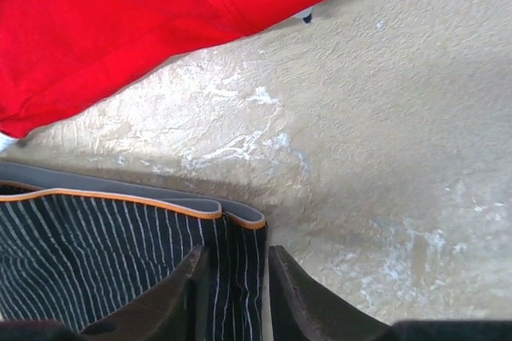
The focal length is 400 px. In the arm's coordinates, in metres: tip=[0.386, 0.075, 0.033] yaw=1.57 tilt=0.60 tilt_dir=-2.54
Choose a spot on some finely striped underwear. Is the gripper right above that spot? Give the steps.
Finely striped underwear: at (84, 237)
Going straight down, the gripper lands at: (249, 240)
Gap right in the picture ≈ -0.077 m
Gap up in the picture ≈ -0.008 m
Picture right, in the arm's axes = (cos(yaw), sin(yaw)) = (cos(1.57), sin(1.57)) = (0.001, 1.000)
Picture up, in the arm's axes = (-sin(yaw), cos(yaw)) = (-1.000, 0.001)
Move = gap right · picture right + gap up · picture up = -0.077 · (0.001, 1.000) + (-0.008) · (-1.000, 0.001) = (0.008, -0.077) m
Target = tip + move = (0.386, 0.075) + (0.008, -0.077) = (0.394, -0.002) m
Distance to move = √(0.008² + (-0.077)²) = 0.077 m
Lined up (within 0.02 m)? 0.077 ≥ 0.02, so no
